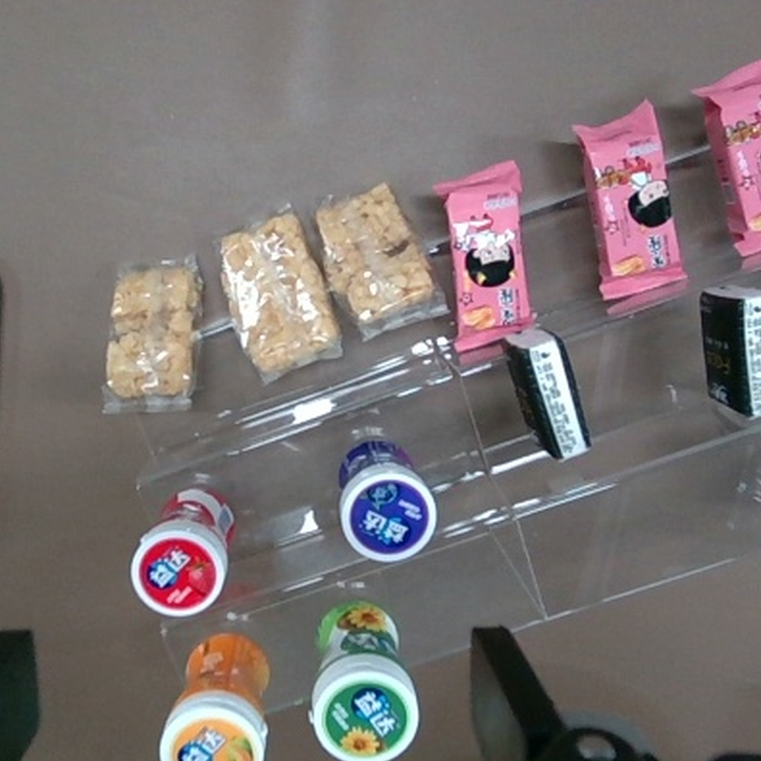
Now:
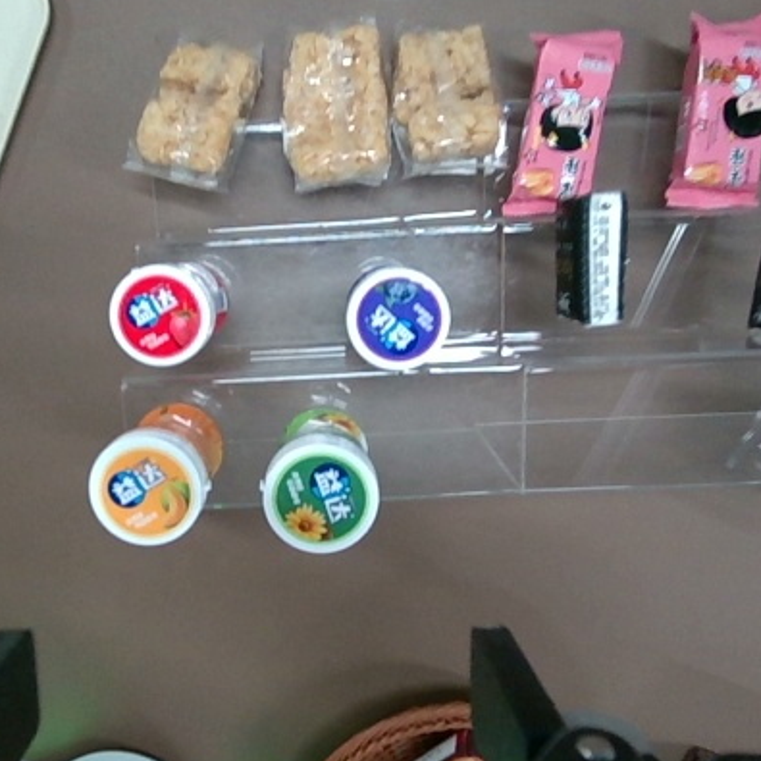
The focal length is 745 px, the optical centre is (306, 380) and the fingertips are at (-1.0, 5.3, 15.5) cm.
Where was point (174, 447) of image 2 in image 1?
[225, 711]
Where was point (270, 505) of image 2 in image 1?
[323, 735]
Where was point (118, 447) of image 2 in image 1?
[178, 723]
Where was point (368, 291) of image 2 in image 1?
[355, 500]
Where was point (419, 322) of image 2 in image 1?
[407, 515]
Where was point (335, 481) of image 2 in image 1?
[374, 701]
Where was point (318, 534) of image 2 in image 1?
[373, 748]
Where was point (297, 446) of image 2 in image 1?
[332, 677]
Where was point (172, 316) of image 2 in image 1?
[188, 571]
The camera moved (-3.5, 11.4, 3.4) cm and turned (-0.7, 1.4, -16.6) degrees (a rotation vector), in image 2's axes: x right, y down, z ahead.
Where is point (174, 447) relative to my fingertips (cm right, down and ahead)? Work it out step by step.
In image 1: (225, 711)
Lens distortion: small
Without the rotation = (225, 711) rotated by (0.7, -1.4, 16.6) degrees = (117, 662)
Shift in y = 662 − 447 = 215 px
Pixels from centre = 662 − 380 = 282 px
Depth = (focal length × move down − pixels from centre × move ahead) ÷ shift = (745 × 11.4 − 282 × 3.4) ÷ 215 = (8493 − 958.8) ÷ 215 = 7534.2 ÷ 215 = 35.0 cm
Right of the camera = (x − centre x) × depth ÷ focal length = (174 − 306) × 35.0 ÷ 745 = -6.2 cm
Down from the camera = (y − centre y) × depth ÷ focal length = (447 − 380) × 35.0 ÷ 745 = 3.1 cm
Offset = (right, down, depth) − fingertips = (-6.2, 3.1, 35.0) − (-1.0, 5.3, 15.5) = (-5.2, -2.2, 19.5) cm
Is that point where the fingertips would close? no
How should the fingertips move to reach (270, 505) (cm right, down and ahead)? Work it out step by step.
In image 1: (323, 735)
Lens distortion: small
Without the rotation = (323, 735) rotated by (0.7, -1.4, 16.6) degrees = (205, 712)
Shift in y = 712 − 505 = 207 px
Pixels from centre = 712 − 380 = 332 px
Depth = (focal length × move down − pixels from centre × move ahead) ÷ shift = (745 × 11.4 − 332 × 3.4) ÷ 207 = (8493 − 1128.8) ÷ 207 = 7364.2 ÷ 207 = 35.6 cm
Right of the camera = (x − centre x) × depth ÷ focal length = (270 − 306) × 35.6 ÷ 745 = -1.7 cm
Down from the camera = (y − centre y) × depth ÷ focal length = (505 − 380) × 35.6 ÷ 745 = 6.0 cm
Offset = (right, down, depth) − fingertips = (-1.7, 6.0, 35.6) − (-1.0, 5.3, 15.5) = (-0.7, 0.7, 20.1) cm
Is that point where the fingertips would close? no
